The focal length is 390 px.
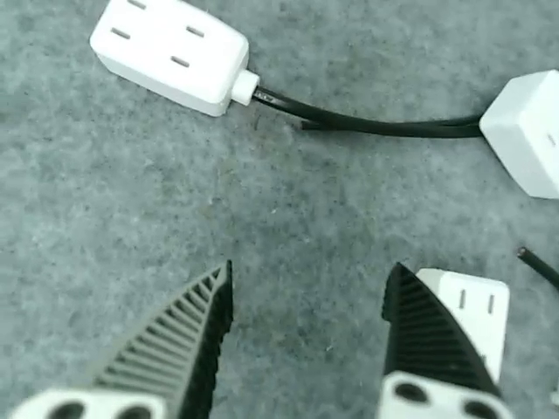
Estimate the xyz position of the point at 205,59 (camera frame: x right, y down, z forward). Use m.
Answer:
(-0.026, -0.053, 0.138)

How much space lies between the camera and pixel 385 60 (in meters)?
0.176

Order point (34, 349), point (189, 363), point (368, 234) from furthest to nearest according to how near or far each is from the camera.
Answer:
point (368, 234)
point (34, 349)
point (189, 363)

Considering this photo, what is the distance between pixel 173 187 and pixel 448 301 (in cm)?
11.0

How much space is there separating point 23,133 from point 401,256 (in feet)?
0.499

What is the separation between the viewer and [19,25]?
150 millimetres

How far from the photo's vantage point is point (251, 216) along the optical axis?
15.4 centimetres

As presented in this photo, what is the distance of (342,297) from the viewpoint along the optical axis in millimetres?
156

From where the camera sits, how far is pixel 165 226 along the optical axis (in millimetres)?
148

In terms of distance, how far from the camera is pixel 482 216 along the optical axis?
0.565ft

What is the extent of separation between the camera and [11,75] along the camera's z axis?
0.147 meters

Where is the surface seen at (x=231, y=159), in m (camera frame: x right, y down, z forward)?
(-0.019, -0.020, 0.156)

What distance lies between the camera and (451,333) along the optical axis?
0.308ft

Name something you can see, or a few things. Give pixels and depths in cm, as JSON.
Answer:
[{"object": "white socket block", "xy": [467, 315], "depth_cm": 14.2}]

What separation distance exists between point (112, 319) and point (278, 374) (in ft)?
0.207

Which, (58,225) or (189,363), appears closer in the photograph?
(189,363)

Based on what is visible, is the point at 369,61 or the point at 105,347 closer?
the point at 105,347

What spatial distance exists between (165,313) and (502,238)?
146 millimetres
